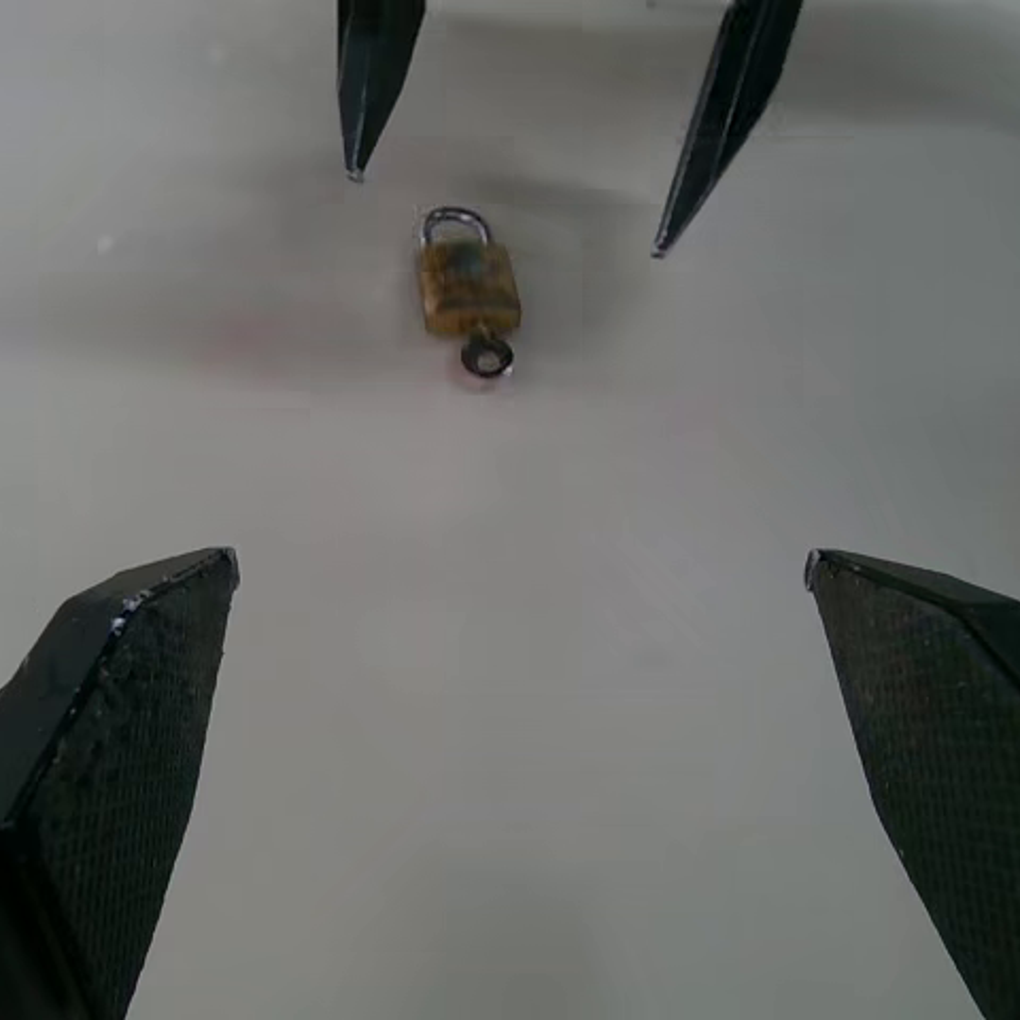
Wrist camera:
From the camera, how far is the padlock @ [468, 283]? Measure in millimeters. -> 196 millimeters
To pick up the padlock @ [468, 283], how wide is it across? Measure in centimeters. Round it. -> 2 centimeters
